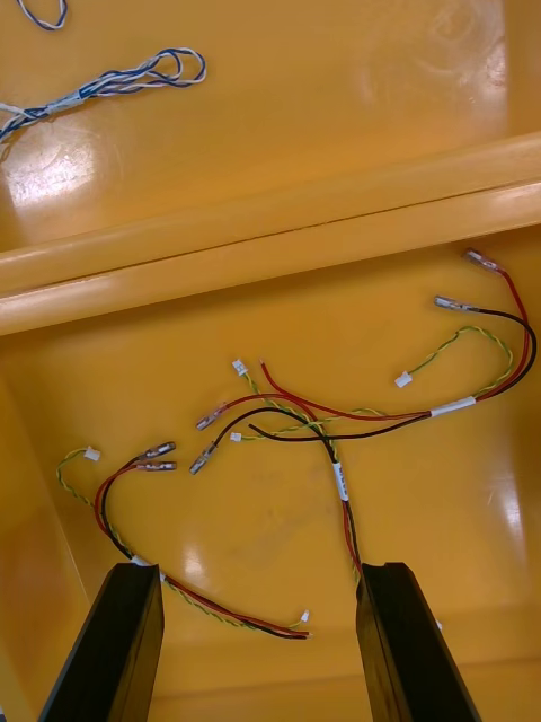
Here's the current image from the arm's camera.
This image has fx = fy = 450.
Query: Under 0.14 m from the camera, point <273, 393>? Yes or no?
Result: No.
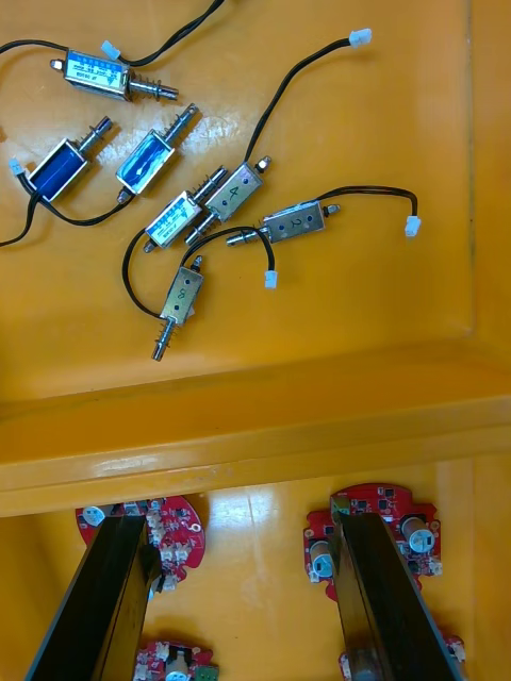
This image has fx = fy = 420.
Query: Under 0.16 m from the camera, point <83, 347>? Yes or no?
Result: No.
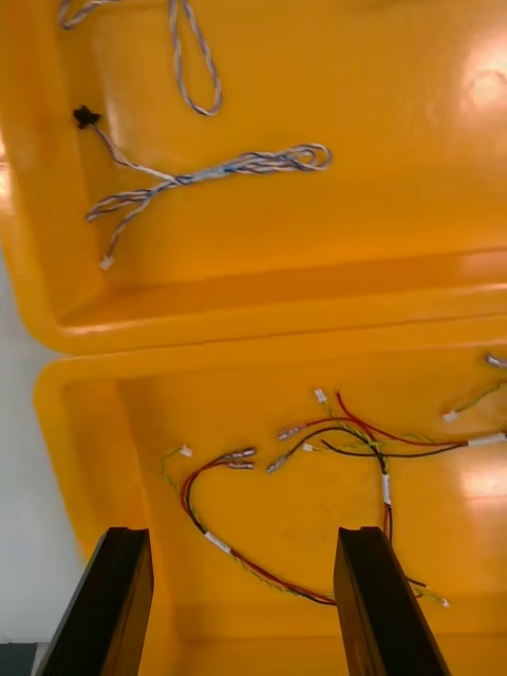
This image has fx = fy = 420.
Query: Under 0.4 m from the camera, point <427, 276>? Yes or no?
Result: Yes.
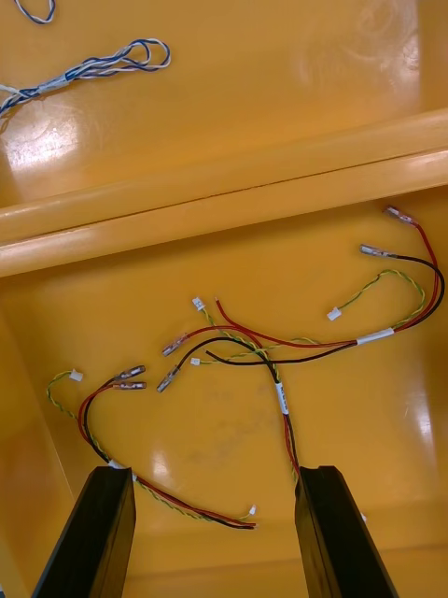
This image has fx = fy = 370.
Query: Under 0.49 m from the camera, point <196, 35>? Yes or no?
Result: Yes.
